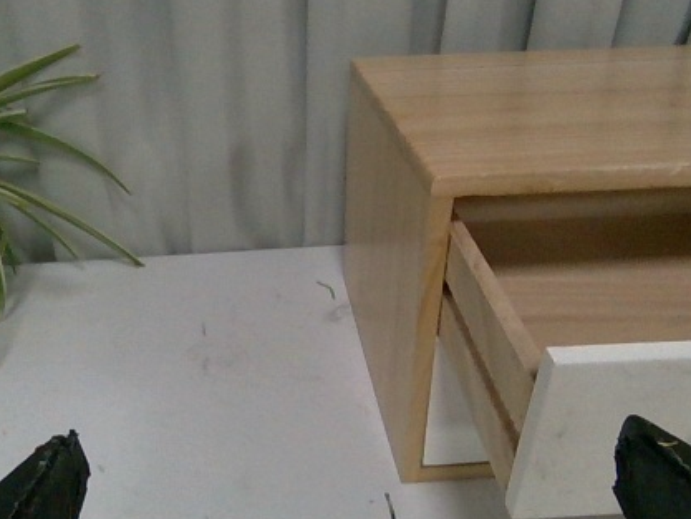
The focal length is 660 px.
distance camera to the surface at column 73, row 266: 65.1 cm
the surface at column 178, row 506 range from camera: 39.8 cm
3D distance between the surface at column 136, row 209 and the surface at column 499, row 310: 46.6 cm
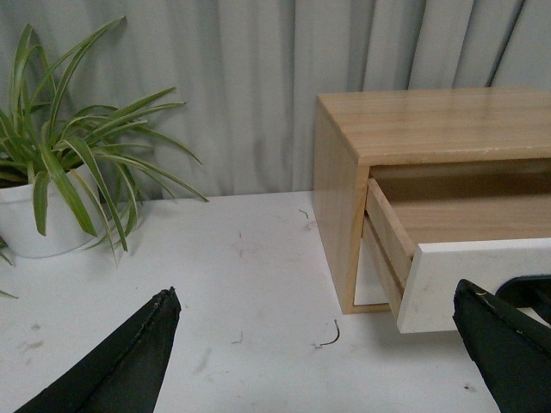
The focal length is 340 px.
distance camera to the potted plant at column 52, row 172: 45.0 cm
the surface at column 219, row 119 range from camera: 61.4 cm
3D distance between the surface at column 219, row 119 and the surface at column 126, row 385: 58.2 cm
